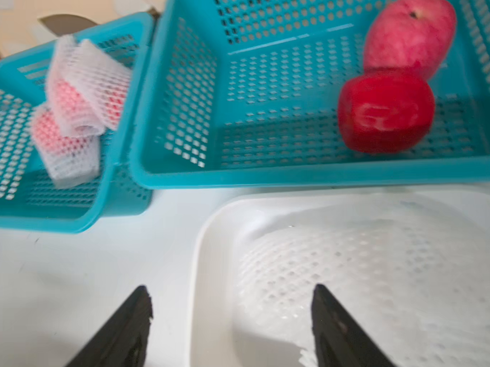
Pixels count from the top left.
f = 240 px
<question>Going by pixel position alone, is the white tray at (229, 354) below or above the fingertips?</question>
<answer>below</answer>
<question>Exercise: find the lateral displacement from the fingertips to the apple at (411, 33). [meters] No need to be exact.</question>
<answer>0.16 meters to the right</answer>
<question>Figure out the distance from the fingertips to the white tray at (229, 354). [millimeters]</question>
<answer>173 millimeters</answer>
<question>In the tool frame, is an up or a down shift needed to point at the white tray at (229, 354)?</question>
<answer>down</answer>
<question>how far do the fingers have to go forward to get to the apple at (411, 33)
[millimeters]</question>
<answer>170 millimeters</answer>
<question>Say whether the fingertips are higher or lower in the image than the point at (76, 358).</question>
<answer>higher</answer>
